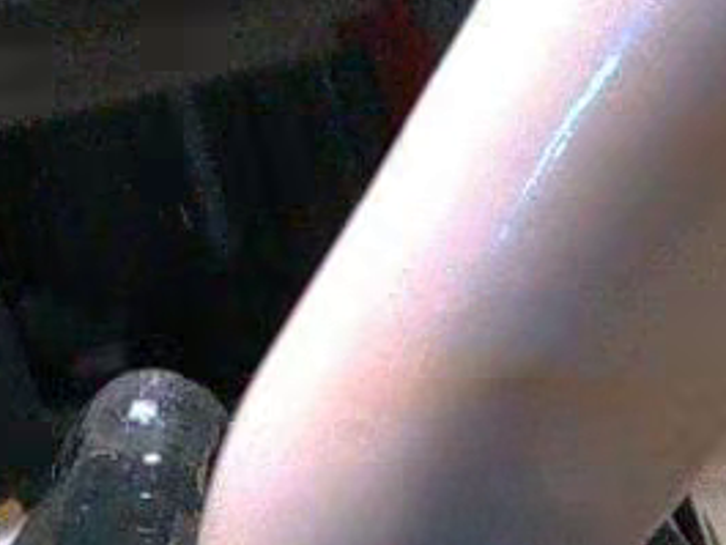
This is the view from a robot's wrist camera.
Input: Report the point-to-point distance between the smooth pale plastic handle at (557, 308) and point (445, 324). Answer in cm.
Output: 0.6 centimetres.
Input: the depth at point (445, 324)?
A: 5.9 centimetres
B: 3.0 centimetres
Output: A: 5.9 centimetres
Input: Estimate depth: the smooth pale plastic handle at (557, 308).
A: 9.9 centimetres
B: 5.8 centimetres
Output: B: 5.8 centimetres
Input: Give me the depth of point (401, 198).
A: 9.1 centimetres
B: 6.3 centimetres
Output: B: 6.3 centimetres
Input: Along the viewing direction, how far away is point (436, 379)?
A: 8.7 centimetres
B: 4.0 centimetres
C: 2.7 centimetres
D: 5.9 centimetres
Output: D: 5.9 centimetres
